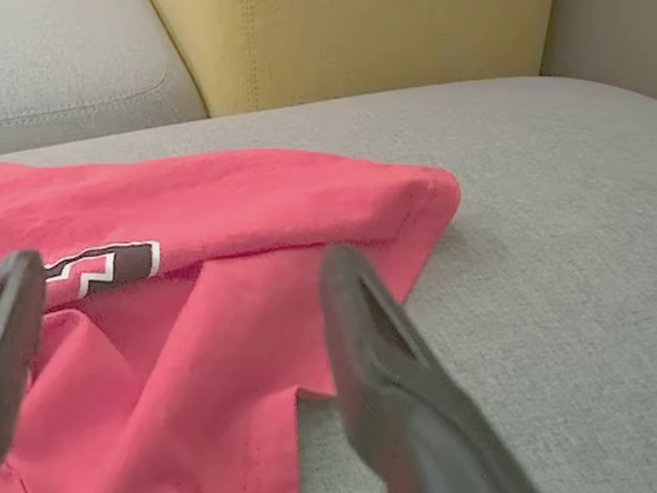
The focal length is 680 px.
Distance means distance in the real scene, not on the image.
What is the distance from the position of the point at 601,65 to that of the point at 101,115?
45.0 centimetres

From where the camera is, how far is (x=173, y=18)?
798 millimetres

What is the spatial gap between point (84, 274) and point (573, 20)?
0.570 meters

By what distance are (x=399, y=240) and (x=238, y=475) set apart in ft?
0.448

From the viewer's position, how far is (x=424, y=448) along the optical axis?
0.262 feet

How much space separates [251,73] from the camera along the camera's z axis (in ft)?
1.999

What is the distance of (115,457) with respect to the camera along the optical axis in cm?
19.3

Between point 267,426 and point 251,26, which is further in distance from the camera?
point 251,26

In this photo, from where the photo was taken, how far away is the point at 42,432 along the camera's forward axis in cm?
19.9

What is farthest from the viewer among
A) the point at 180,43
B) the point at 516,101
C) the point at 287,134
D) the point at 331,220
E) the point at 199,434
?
the point at 180,43

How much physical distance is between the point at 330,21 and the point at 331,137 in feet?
0.626

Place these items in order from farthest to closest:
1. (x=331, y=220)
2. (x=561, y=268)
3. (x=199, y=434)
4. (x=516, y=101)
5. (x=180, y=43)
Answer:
(x=180, y=43) → (x=516, y=101) → (x=561, y=268) → (x=331, y=220) → (x=199, y=434)

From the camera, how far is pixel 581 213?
1.207 ft

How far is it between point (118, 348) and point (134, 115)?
44.8 cm

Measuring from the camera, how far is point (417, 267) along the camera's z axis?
1.035 feet

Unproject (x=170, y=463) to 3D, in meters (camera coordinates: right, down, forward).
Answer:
(-0.047, 0.065, 0.202)

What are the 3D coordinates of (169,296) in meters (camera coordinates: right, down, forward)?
(-0.058, 0.019, 0.247)

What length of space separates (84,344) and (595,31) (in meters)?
0.574

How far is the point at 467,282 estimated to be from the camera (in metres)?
0.316

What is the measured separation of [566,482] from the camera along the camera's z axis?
0.790 ft

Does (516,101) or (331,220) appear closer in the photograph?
(331,220)

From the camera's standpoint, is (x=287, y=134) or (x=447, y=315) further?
(x=287, y=134)

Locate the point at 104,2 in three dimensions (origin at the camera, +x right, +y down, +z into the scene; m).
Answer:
(-0.283, -0.315, 0.824)
